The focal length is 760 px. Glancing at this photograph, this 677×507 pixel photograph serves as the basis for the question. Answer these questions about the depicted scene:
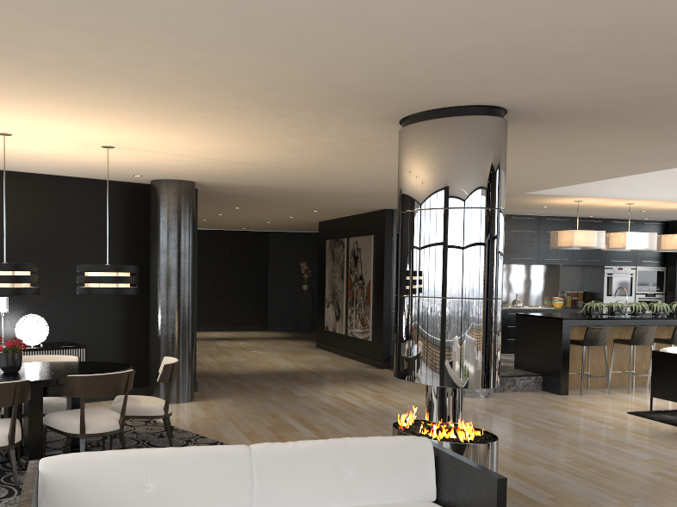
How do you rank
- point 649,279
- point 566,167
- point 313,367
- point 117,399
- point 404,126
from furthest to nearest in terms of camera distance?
1. point 649,279
2. point 313,367
3. point 566,167
4. point 117,399
5. point 404,126

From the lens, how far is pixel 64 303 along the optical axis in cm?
895

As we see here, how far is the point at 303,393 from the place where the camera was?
33.2 feet

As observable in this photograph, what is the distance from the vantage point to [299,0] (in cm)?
314

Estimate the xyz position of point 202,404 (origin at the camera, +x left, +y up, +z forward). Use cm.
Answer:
(166, -185, 918)

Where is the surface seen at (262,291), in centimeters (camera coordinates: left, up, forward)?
(208, -104, 2068)

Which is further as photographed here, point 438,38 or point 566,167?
point 566,167

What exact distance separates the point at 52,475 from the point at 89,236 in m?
6.29

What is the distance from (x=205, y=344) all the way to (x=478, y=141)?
12.5 meters

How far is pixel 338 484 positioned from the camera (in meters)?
3.68

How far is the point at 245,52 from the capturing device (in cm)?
388

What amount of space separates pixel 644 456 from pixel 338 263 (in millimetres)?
8844

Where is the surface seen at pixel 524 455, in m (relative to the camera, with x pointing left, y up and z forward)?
(-1.69, -1.85, 6.87)

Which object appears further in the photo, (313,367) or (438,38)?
(313,367)

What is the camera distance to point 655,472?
6368 millimetres

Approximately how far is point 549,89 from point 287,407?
18.4ft

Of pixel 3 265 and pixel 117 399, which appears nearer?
pixel 3 265

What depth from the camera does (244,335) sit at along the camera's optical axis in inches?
758

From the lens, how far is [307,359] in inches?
558

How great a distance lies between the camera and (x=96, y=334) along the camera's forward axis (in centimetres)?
922

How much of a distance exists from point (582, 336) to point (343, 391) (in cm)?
369

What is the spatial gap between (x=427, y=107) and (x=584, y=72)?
3.76 feet

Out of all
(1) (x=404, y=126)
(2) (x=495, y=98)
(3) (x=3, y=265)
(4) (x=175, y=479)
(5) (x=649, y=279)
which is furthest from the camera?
(5) (x=649, y=279)
